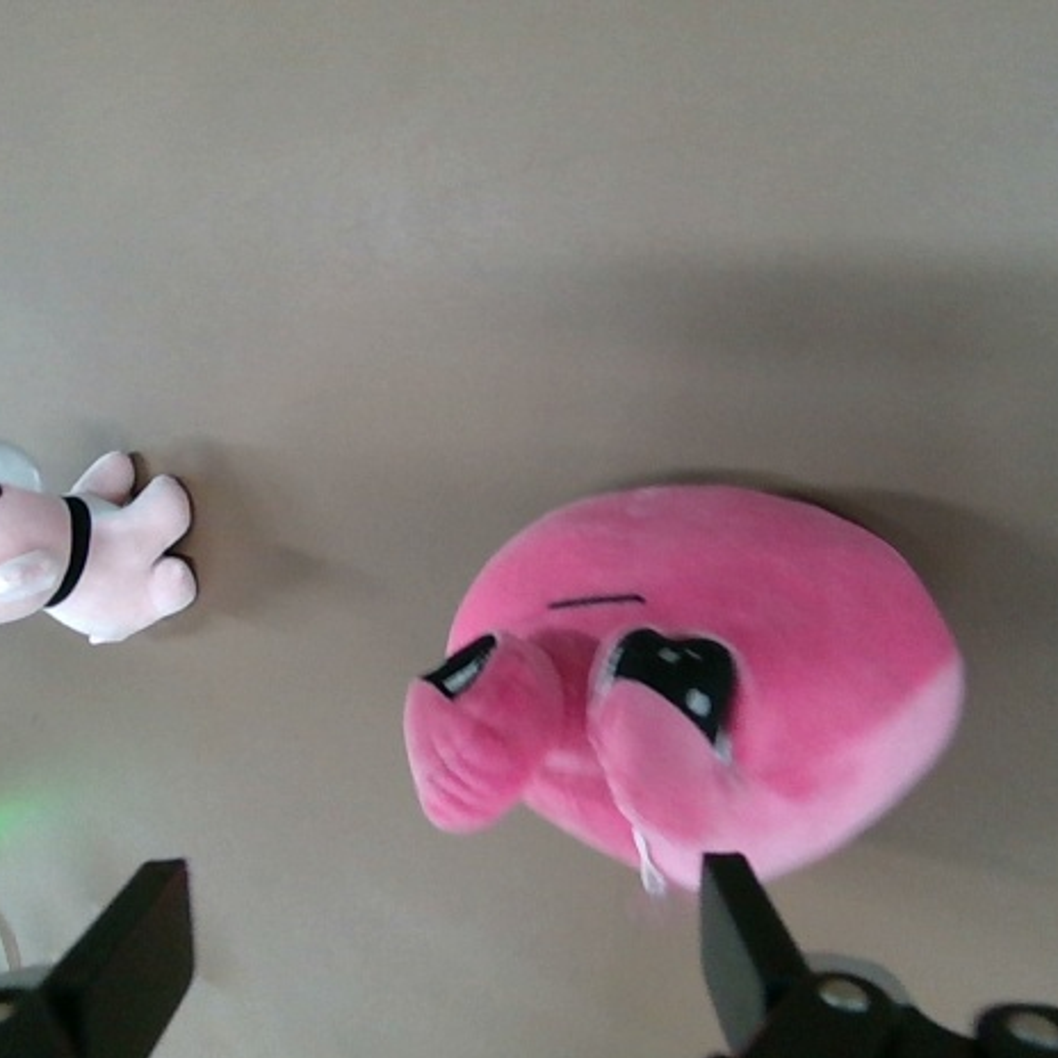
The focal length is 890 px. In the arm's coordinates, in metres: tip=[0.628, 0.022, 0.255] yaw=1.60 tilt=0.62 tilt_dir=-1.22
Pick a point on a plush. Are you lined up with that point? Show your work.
Plush: at (689, 671)
Where the gripper would land, going straight down: (667, 673)
Offset right in the picture ≈ 0.005 m
Offset up in the picture ≈ 0.000 m
Picture right, in the arm's axes = (cos(yaw), sin(yaw)) = (cos(1.60), sin(1.60)) = (-0.029, 1.000)
Picture up, in the arm's axes = (-sin(yaw), cos(yaw)) = (-1.000, -0.029)
Move = offset right * picture right + offset up * picture up = 0.005 * (-0.029, 1.000) + 0.000 * (-1.000, -0.029) = (0.000, 0.005) m
Goal = tip + move = (0.628, 0.022) + (0.000, 0.005) = (0.628, 0.027) m
Distance to move = sqrt(0.000^2 + 0.005^2) = 0.005 m
Lined up (within 0.02 m)? 0.005 < 0.02, so yes
